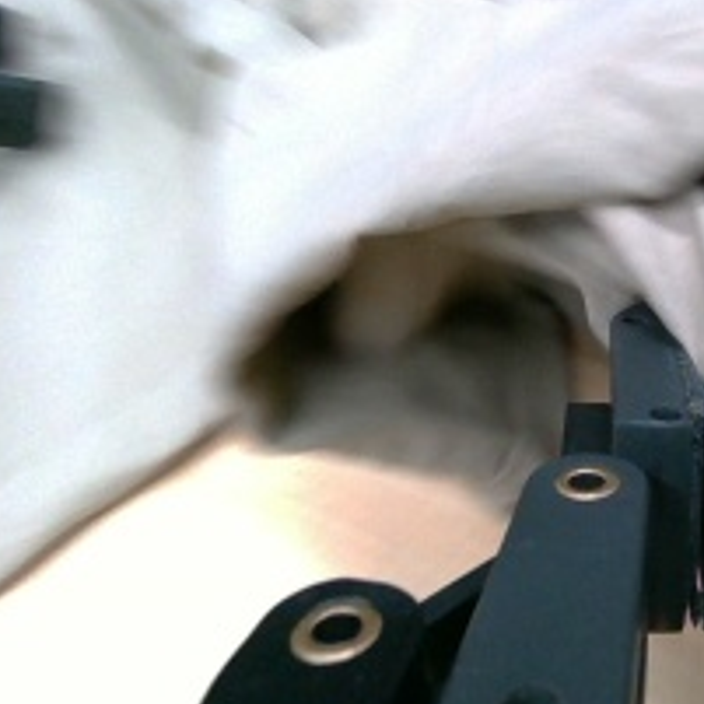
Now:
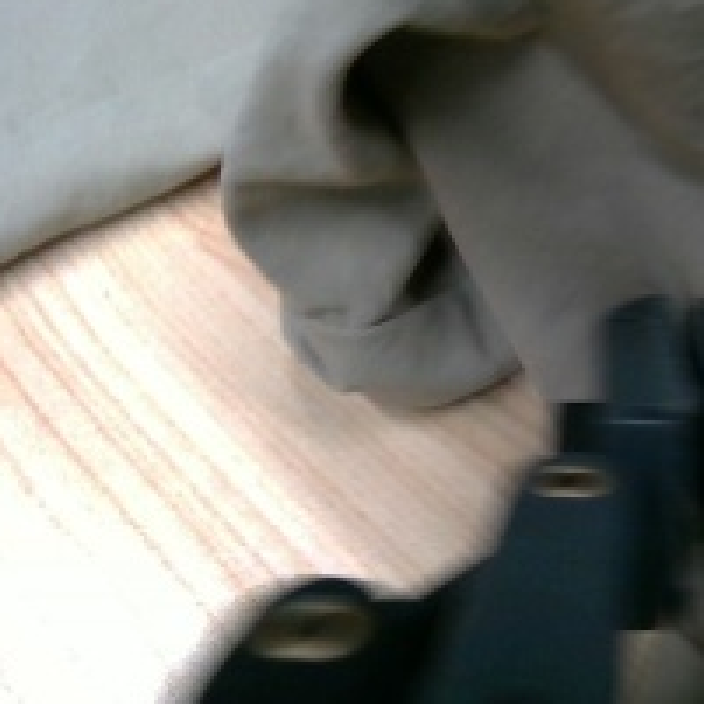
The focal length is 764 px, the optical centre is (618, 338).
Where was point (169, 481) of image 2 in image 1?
[178, 671]
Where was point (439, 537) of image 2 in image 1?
hidden
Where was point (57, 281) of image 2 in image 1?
[98, 544]
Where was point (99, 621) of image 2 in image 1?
out of view
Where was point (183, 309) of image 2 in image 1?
[181, 550]
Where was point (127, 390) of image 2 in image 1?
[148, 613]
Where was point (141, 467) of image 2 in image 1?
[159, 664]
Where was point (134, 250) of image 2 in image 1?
[147, 513]
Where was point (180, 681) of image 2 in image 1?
out of view
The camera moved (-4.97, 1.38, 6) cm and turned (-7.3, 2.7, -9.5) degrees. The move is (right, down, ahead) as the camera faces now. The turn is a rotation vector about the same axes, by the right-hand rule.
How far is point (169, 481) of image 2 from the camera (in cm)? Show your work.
In image 1: (178, 671)
Lens distortion: small
Corrected for the turn = (178, 671) rotated by (7.3, -2.7, 9.5) degrees = (107, 491)
Shift in x = 107 - 169 = -62 px
Pixels from centre = 107 - 618 = -511 px
Depth = (focal length * move right - pixels from centre * move ahead) / shift = (764 * (-4.97) - (-511) * 6) / (-62) = (-3797.08 - (-3066)) / (-62) = -731.08 / (-62) = 11.8 cm
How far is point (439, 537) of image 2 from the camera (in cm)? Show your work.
In image 1: hidden, so can't triangulate
Depth ≈ 10.9 cm
